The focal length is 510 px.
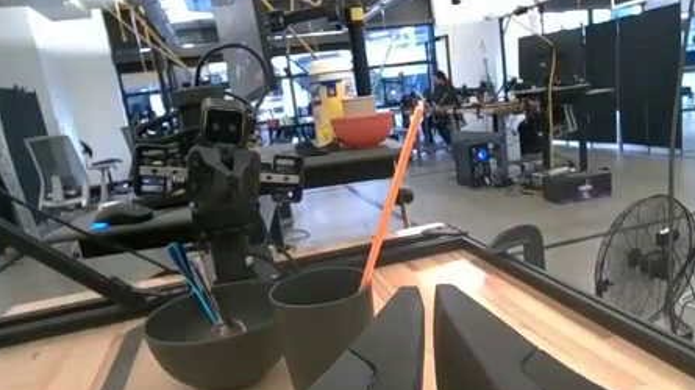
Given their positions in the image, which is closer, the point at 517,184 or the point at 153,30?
the point at 517,184

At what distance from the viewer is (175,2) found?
198.80 inches

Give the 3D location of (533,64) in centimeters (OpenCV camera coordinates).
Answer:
(174.9, -122.2, 471.0)

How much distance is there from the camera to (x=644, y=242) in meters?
1.735

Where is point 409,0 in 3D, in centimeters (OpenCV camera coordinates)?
(66.4, -203.1, 538.3)

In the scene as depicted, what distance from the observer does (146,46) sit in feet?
17.085

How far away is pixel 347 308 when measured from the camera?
347 millimetres

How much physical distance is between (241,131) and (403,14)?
517.6 centimetres

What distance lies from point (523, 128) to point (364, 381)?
5083 millimetres

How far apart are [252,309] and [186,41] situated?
5.261 metres

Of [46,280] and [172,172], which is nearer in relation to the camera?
[172,172]

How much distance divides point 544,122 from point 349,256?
13.685 feet

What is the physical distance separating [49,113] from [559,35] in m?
5.006

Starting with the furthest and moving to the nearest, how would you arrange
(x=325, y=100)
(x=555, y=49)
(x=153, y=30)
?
1. (x=153, y=30)
2. (x=555, y=49)
3. (x=325, y=100)

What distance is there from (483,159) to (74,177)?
3.806m

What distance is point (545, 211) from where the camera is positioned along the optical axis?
3870 millimetres

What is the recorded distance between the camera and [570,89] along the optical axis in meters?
4.372

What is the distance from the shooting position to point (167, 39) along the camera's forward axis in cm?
515.3

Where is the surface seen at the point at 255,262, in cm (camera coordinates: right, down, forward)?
(-13.7, 10.3, 77.3)

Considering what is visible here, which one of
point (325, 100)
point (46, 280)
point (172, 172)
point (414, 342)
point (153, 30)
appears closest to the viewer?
point (414, 342)

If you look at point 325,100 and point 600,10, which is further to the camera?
point 600,10

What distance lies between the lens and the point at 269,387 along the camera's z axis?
48.9cm

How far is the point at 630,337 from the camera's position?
18.57 inches
